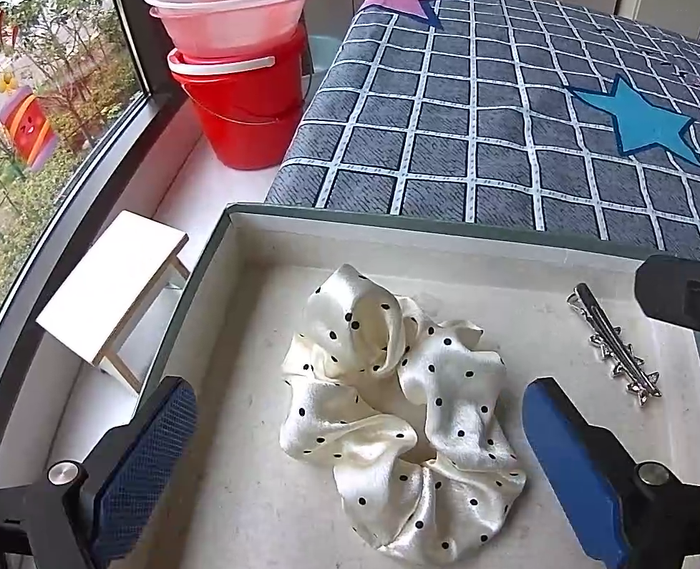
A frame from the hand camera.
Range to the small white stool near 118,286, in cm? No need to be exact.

67 centimetres.

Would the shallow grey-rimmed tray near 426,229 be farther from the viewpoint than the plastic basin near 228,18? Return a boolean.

False

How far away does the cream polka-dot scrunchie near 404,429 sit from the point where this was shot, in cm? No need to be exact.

13 centimetres.

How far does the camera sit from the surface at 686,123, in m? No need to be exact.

0.28 metres.

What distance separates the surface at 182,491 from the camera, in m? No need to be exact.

0.15 metres.

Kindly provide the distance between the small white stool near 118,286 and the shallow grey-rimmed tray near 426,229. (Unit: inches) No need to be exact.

25 inches.

